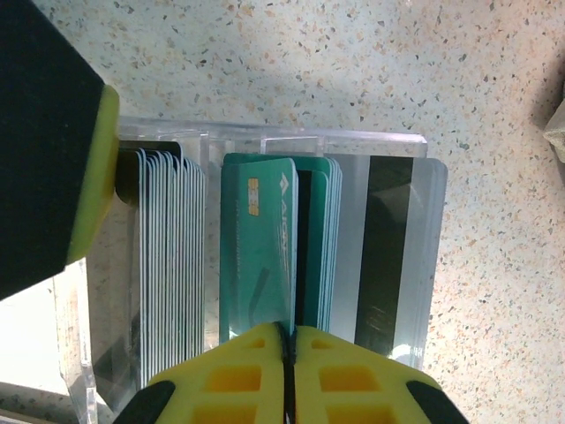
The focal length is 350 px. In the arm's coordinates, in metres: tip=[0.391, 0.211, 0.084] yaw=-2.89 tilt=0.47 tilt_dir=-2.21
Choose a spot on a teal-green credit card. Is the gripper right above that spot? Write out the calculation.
Teal-green credit card: at (259, 190)
Spot straight below the gripper: (230, 267)
Gap right in the picture ≈ -0.004 m
Gap up in the picture ≈ 0.041 m
Picture right, in the arm's axes = (cos(yaw), sin(yaw)) = (cos(-2.89), sin(-2.89)) = (-0.969, -0.249)
Picture up, in the arm's axes = (-sin(yaw), cos(yaw)) = (0.249, -0.969)
Move = gap right × picture right + gap up × picture up = -0.004 × (-0.969, -0.249) + 0.041 × (0.249, -0.969) = (0.014, -0.039) m
New position = tip + move = (0.391, 0.211) + (0.014, -0.039) = (0.405, 0.172) m
Length of the move = √(0.014² + (-0.039)²) = 0.041 m
Lined up (within 0.02 m)? 0.041 ≥ 0.02, so no
